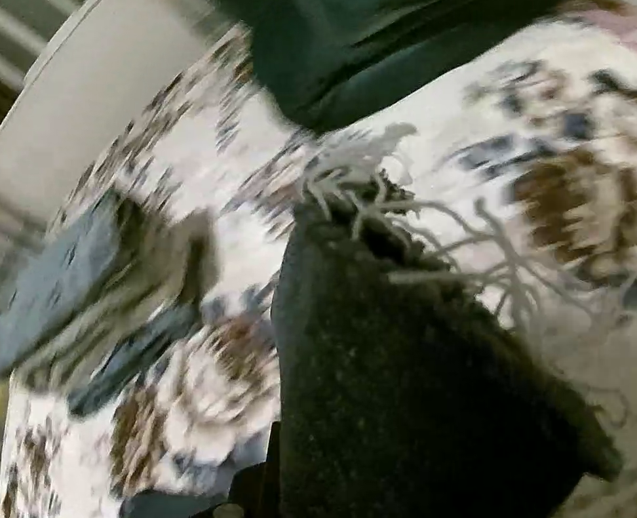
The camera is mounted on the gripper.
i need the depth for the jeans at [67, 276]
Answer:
427 mm from the camera.
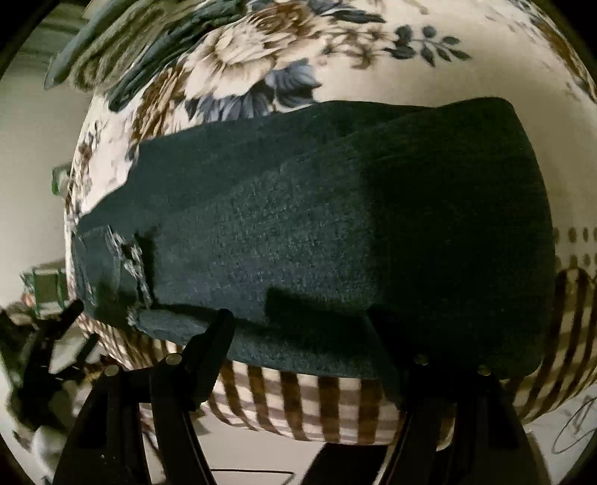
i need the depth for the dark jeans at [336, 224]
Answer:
118 mm from the camera.
